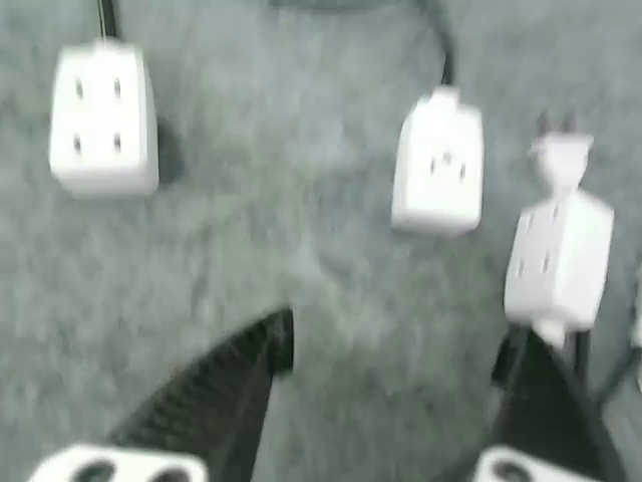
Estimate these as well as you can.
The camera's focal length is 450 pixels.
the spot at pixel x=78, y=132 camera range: 0.143m
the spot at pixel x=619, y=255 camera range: 0.199m
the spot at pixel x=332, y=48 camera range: 0.199m
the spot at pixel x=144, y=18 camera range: 0.182m
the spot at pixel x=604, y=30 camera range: 0.245m
